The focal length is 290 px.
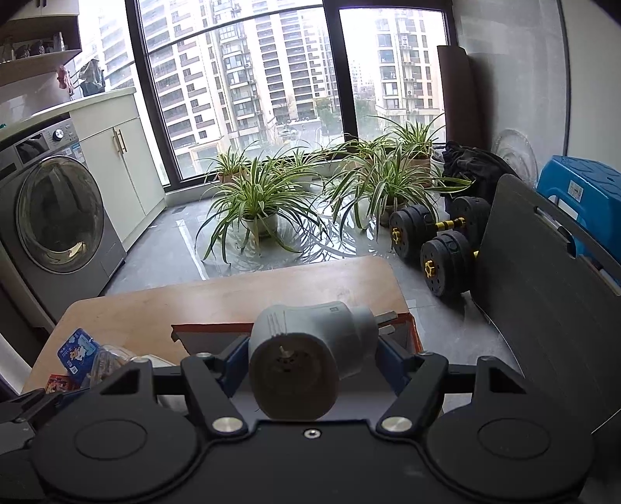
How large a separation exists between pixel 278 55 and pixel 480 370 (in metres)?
1.782

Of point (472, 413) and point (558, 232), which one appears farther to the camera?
point (558, 232)

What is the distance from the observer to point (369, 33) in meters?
1.197

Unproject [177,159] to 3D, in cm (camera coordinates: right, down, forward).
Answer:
(-90.5, -75.6, 168.6)

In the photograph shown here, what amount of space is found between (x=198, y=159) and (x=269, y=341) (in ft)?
6.262

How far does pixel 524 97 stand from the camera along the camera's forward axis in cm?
80.1

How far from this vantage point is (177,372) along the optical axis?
0.081m

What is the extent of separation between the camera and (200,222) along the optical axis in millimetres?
1480

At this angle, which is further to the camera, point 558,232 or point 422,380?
point 558,232

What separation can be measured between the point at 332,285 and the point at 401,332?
5.11 inches

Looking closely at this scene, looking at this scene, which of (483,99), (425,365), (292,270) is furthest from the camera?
(483,99)

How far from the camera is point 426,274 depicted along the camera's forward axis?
794 millimetres

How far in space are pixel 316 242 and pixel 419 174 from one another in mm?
495

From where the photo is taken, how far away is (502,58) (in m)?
0.832

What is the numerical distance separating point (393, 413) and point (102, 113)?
5.636 feet

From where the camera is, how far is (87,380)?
0.775ft

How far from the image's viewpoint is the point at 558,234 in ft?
1.332

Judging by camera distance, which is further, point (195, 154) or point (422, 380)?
point (195, 154)

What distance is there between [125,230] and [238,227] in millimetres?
690

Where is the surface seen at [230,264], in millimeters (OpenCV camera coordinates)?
(-319, -31, 1105)

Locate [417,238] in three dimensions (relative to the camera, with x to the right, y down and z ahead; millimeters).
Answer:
(324, -105, 853)

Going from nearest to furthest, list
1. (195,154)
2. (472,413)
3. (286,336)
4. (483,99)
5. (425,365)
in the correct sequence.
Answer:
(472,413)
(425,365)
(286,336)
(483,99)
(195,154)

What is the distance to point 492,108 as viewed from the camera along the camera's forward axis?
1.064 m
